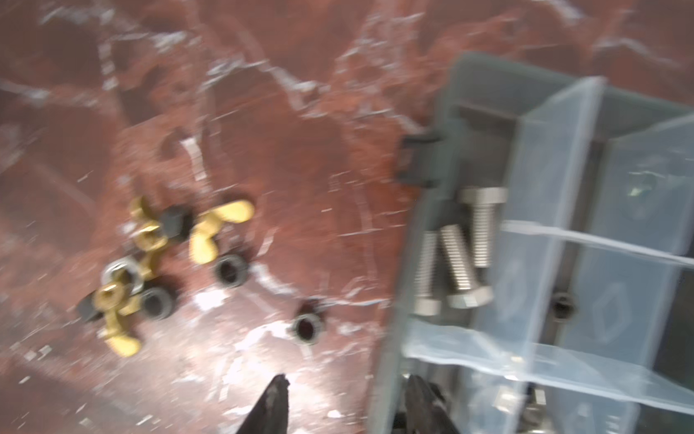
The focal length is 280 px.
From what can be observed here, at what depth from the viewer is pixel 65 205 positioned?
0.622ft

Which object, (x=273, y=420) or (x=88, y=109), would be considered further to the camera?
(x=88, y=109)

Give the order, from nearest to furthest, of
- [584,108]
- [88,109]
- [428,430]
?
1. [428,430]
2. [584,108]
3. [88,109]

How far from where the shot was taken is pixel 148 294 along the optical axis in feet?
0.596

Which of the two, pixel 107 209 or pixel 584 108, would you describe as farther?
pixel 107 209

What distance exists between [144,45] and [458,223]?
23.8 centimetres

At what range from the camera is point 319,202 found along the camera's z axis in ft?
0.638

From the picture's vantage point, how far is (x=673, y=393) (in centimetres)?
16.0

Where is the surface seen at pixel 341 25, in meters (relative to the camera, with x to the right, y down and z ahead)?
(-0.004, -0.119, 0.191)

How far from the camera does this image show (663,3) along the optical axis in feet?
0.644

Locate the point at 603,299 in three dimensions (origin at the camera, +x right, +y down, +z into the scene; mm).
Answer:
(161, 48, 173)

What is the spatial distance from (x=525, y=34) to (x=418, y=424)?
0.230 meters

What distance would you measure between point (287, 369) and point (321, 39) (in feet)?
0.704

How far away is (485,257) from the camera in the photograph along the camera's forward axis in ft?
0.598

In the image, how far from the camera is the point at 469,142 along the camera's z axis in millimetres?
194

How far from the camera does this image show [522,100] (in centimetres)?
17.3

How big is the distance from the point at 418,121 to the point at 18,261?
28.9 cm

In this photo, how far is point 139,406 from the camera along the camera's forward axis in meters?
0.195

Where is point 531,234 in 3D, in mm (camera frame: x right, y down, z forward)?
(104, 10, 158)

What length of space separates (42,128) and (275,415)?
0.787ft

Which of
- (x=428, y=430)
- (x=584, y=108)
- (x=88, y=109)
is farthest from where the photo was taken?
(x=88, y=109)

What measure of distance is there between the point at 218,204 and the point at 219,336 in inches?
3.43

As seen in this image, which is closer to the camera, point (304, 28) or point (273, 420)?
point (273, 420)
